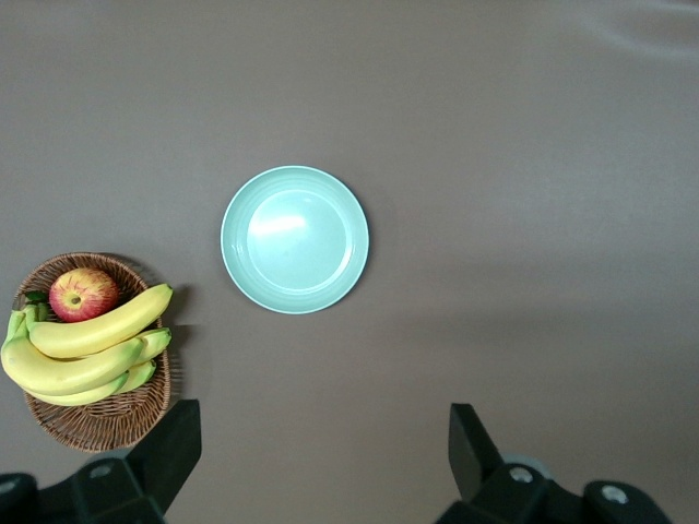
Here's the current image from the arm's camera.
Question: What lateral offset separates the pale green plate @ (296,241) from the gripper's fingertips in cm? Number only. Use signs: + is left.
Answer: 6.8

Question: From the camera's perspective on the wrist, up or down to point at the pale green plate @ (296,241)?
Answer: up

Question: I need the approach-axis distance from the fingertips to the pale green plate @ (296,241). Report lengths in cm. Number only.
Answer: 42.7

